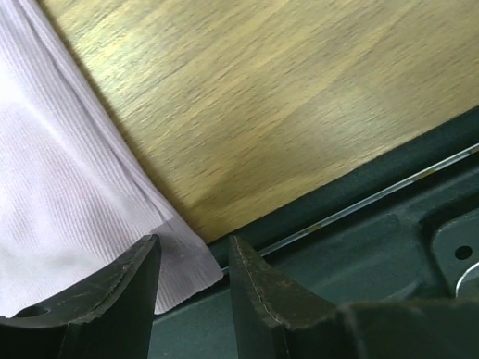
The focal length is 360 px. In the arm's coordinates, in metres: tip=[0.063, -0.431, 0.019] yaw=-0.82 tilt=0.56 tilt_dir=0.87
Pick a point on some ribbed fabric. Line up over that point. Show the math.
Ribbed fabric: at (31, 191)
Going straight down, the gripper lands at: (194, 239)
Offset right in the image ≈ -0.070 m
Offset up in the image ≈ 0.019 m
Image right, in the arm's axes = (cos(yaw), sin(yaw)) = (cos(-0.82), sin(-0.82)) = (0.682, -0.731)
Image up, in the arm's axes = (-sin(yaw), cos(yaw)) = (0.731, 0.682)
Move = offset right × image right + offset up × image up = -0.070 × (0.682, -0.731) + 0.019 × (0.731, 0.682) = (-0.034, 0.064) m
Goal = tip + move = (0.063, -0.431) + (-0.034, 0.064) = (0.029, -0.367) m
Length of the move = √((-0.034)² + 0.064²) = 0.072 m
Lined up before moving (within 0.02 m)? 0.072 ≥ 0.02, so no
